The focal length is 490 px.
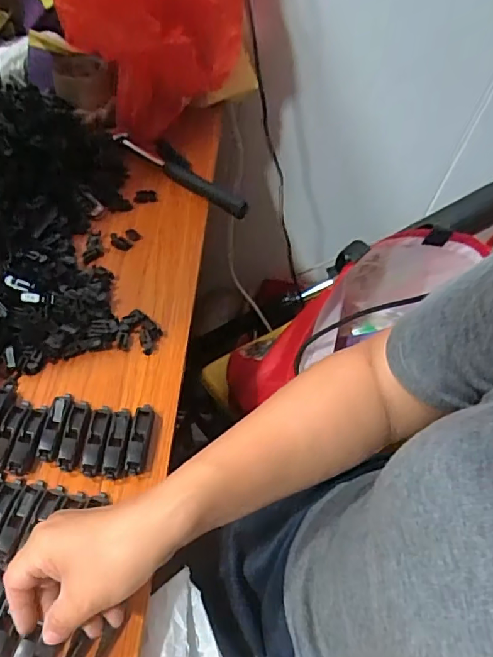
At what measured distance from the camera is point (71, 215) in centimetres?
61.2

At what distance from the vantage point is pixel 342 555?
1.102 feet

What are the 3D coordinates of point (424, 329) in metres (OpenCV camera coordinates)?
(0.099, 0.007, 0.320)

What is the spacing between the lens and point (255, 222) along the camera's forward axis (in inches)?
44.87

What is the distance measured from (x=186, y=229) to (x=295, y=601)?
0.449m

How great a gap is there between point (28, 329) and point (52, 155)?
267mm

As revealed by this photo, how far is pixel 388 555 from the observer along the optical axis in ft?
0.811

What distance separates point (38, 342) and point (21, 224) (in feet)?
0.556

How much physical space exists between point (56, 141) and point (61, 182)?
5.8cm

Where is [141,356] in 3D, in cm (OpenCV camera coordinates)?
(-11.4, 3.4, 49.7)

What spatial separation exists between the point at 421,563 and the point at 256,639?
0.760 ft

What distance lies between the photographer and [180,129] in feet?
2.917

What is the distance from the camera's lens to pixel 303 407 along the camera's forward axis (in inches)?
13.24

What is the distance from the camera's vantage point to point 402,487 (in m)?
0.254

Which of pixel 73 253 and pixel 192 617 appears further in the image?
pixel 73 253

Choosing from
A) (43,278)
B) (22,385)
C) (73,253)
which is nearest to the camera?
(22,385)

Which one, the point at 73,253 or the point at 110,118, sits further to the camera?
the point at 110,118

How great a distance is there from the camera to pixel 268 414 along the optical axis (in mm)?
335

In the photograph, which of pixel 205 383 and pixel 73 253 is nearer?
pixel 73 253

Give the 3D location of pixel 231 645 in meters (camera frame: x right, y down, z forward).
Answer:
(-0.015, 0.286, 0.396)

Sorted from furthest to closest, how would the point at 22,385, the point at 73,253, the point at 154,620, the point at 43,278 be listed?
the point at 73,253
the point at 43,278
the point at 22,385
the point at 154,620

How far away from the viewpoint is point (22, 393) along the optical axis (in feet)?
1.429

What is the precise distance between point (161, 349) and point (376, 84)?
965mm
